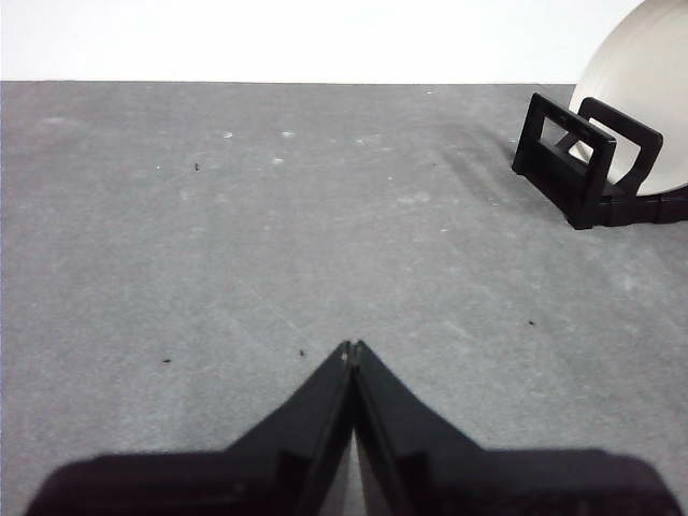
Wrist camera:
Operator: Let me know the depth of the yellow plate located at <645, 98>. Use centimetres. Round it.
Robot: Maybe 46 centimetres.
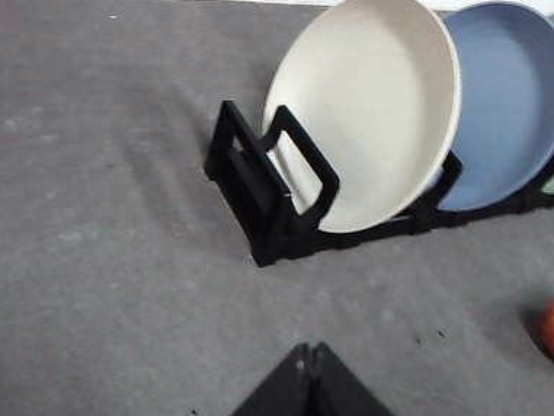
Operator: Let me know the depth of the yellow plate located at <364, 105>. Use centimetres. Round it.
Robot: Maybe 57 centimetres.
